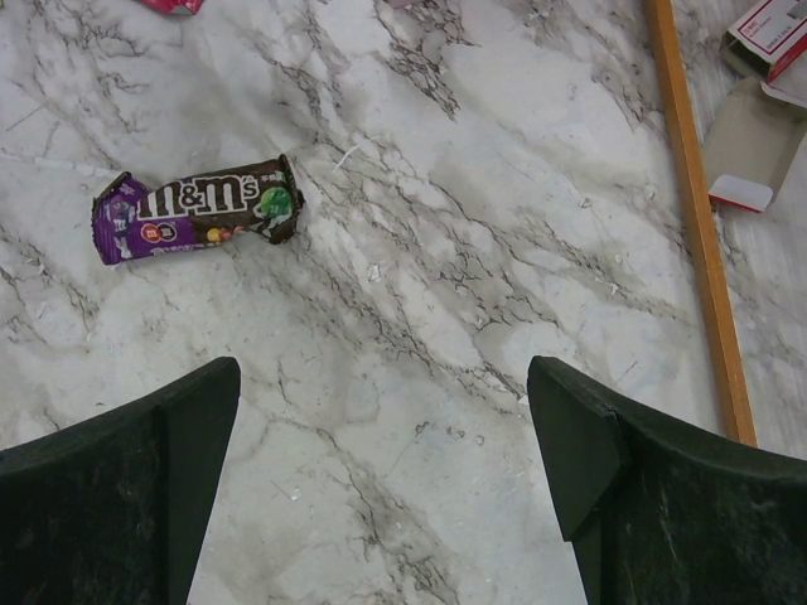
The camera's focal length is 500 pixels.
Question: Relative to the gripper, how far over to the left or right is the red-and-white box at <766, 40>? I need it in mm. A rough figure will do.
Answer: right by 239

Question: depth of the red-and-white box at <766, 40>
I need it in mm. A rough figure will do.
Answer: 312

